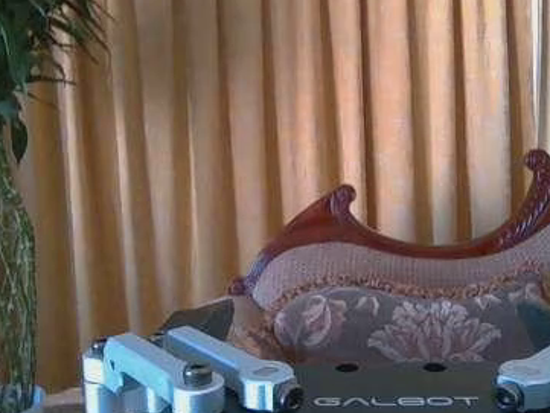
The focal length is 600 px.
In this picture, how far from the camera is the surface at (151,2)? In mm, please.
approx. 2253 millimetres
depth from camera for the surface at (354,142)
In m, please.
approx. 2.208 metres
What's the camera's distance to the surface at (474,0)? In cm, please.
approx. 206.9 centimetres
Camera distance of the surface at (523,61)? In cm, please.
approx. 207.1 centimetres
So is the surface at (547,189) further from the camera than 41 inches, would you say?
yep
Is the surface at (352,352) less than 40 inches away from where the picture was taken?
nope
